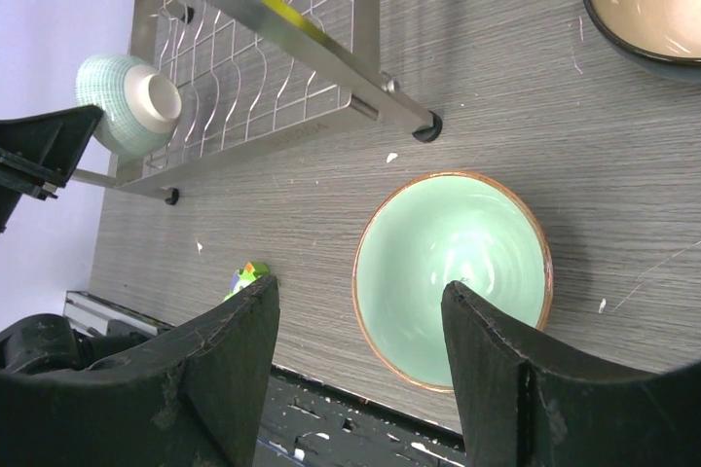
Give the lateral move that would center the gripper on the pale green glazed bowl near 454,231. 5.7 centimeters to the right
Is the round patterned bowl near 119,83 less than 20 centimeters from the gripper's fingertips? no
